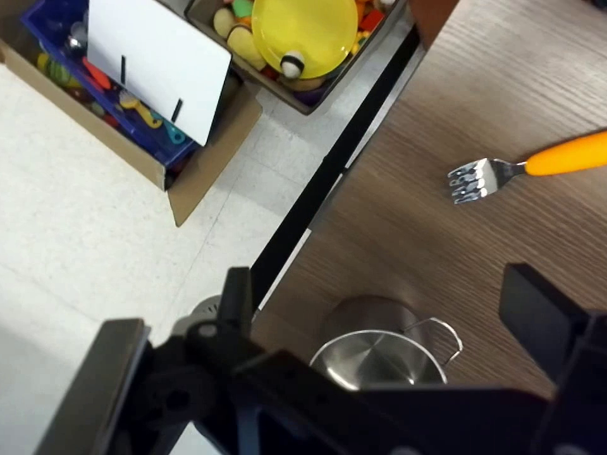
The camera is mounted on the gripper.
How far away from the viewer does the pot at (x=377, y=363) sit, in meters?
It's about 0.30 meters away.

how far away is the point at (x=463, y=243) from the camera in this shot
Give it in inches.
About 13 inches.

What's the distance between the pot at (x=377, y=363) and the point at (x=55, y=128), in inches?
About 42 inches, straight-line.

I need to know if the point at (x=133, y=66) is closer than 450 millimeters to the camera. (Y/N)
N.

